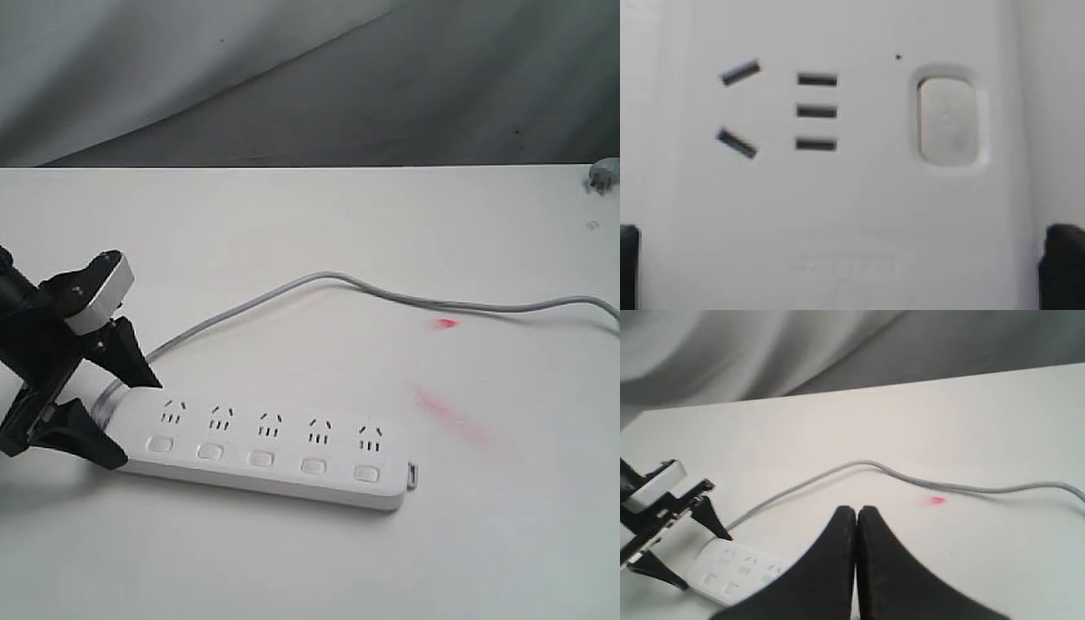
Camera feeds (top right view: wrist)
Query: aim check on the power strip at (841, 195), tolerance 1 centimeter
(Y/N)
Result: N
